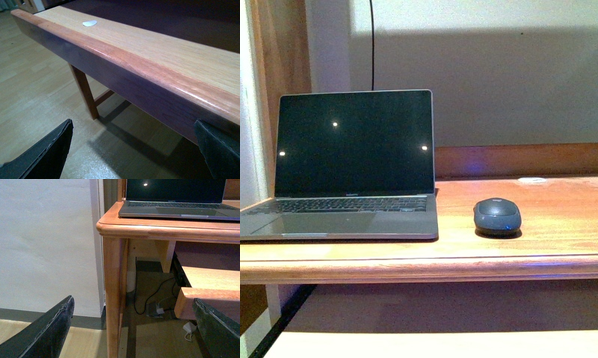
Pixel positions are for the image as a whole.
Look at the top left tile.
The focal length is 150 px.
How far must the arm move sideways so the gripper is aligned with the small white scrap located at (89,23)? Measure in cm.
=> left 6.2 cm
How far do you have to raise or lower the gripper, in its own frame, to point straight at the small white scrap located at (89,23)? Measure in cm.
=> up 4.3 cm
